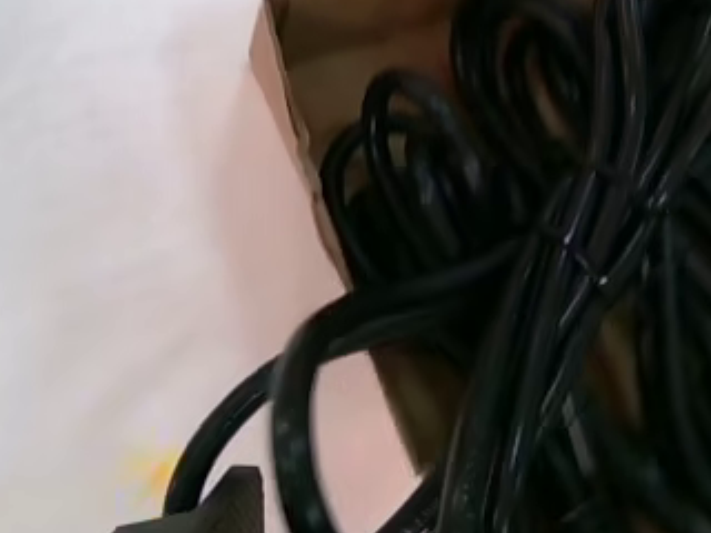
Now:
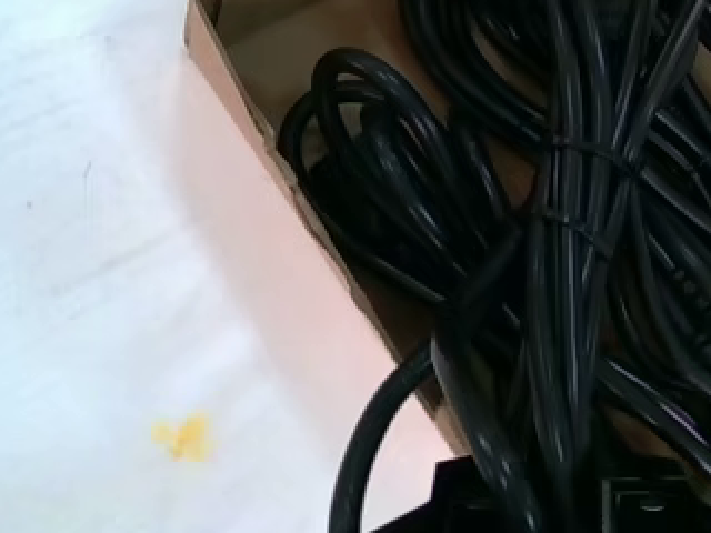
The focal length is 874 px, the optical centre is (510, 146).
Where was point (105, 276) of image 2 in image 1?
[112, 283]
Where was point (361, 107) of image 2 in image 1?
[407, 139]
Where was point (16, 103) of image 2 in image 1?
[62, 95]
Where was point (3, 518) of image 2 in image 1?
out of view
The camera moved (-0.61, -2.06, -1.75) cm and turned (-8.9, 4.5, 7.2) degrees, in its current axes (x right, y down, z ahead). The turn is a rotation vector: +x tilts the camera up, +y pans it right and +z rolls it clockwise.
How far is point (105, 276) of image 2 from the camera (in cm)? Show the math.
Match in image 1: (112, 283)
Lens distortion: small
Without the rotation = (112, 283) rotated by (8.9, -4.5, -7.2) degrees = (46, 203)
Parallax in y = 203 - 276 = -73 px
Pixels from centre = 203 - 146 = 57 px
Depth = (focal length · move down - pixels from centre · move ahead) / parallax = (874 · (-2.06) - 57 · (-1.75)) / (-73) = (-1800.44 - (-99.75)) / (-73) = -1700.69 / (-73) = 23.3 cm
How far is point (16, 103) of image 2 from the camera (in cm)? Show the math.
Match in image 1: (62, 95)
Lens distortion: small
Without the rotation = (62, 95) rotated by (8.9, -4.5, -7.2) degrees = (-49, 16)
Parallax in y = 16 - 103 = -87 px
Pixels from centre = 16 - 146 = -130 px
Depth = (focal length · move down - pixels from centre · move ahead) / parallax = (874 · (-2.06) - (-130) · (-1.75)) / (-87) = (-1800.44 - 227.5) / (-87) = -2027.94 / (-87) = 23.3 cm
